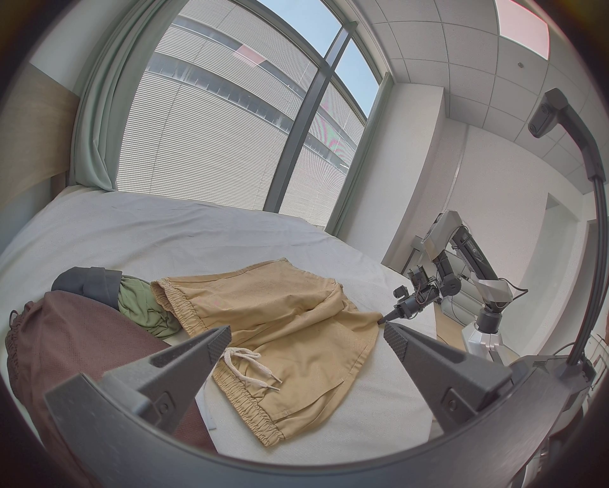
- What distance is the spot at column 393, row 169 from the camera at, in m? Just the number.
= 1.90
- Could you estimate how far the spot at column 447, row 197 is from the camera, in m? Just the number.
= 1.95
- depth from camera for the spot at column 332, row 233
In m, please. Just the number.
= 2.32
- Which is at less depth: the spot at column 303, row 382 or the spot at column 375, row 178?
= spot at column 303, row 382
- So how far away from us is the spot at column 253, row 216 in this picture, in m? Just the number.
= 1.13
- How far away from the viewer does the spot at column 408, row 342 sit, in m? Just the number.
= 0.06
